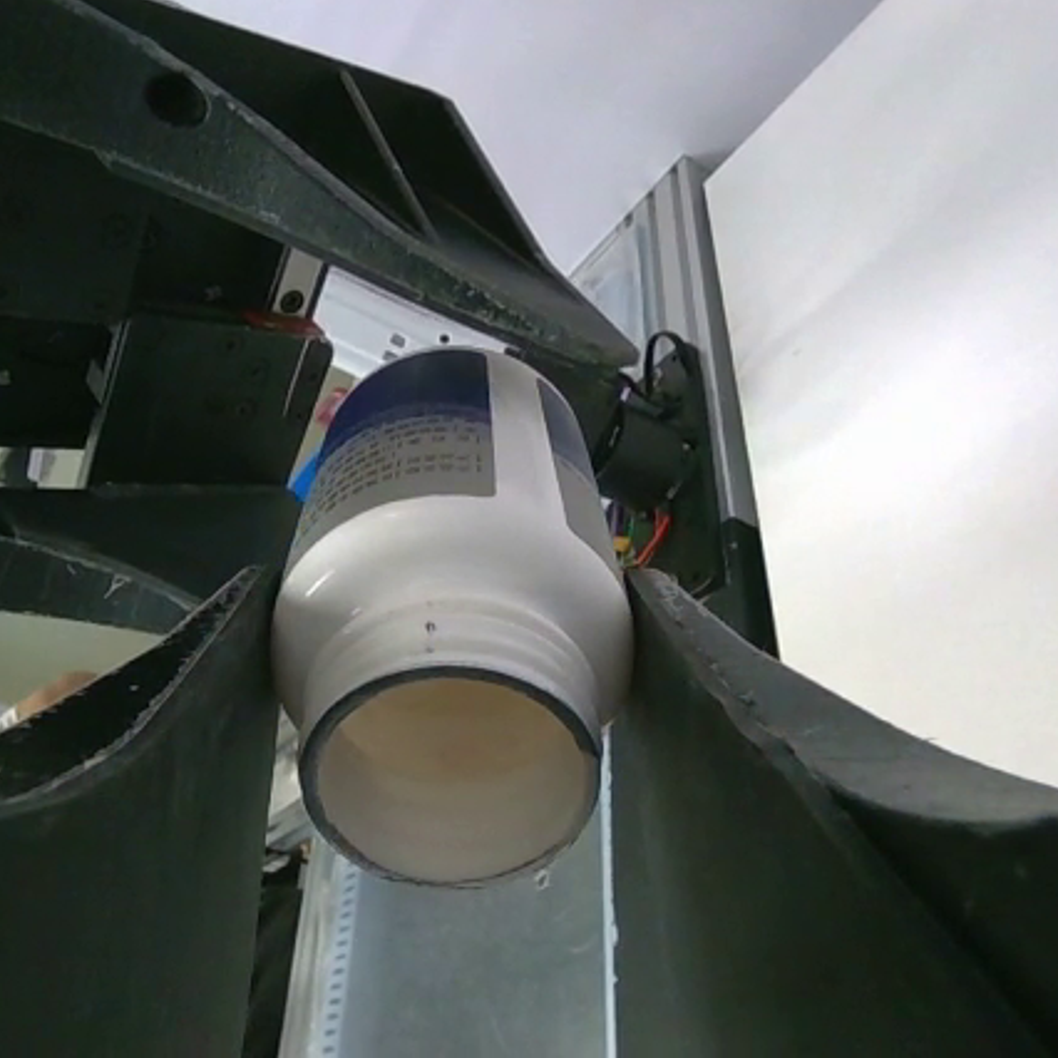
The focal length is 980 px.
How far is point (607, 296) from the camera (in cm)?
83.4
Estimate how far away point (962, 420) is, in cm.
46.1
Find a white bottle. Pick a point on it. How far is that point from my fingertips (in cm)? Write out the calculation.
Where the fingertips would meet: at (457, 577), depth ≈ 14.9 cm
White bottle: at (450, 624), depth ≈ 11.1 cm
Ahead = object depth - fingertip depth = 11.1 - 14.9 = -3.8 cm
Right of the fingertips ≈ 0.0 cm
Down from the fingertips ≈ 0.1 cm
Distance = √(ahead² + right² + down²) = √((-3.8)² + 0.0² + 0.1²) = 3.8 cm
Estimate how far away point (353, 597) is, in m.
0.118
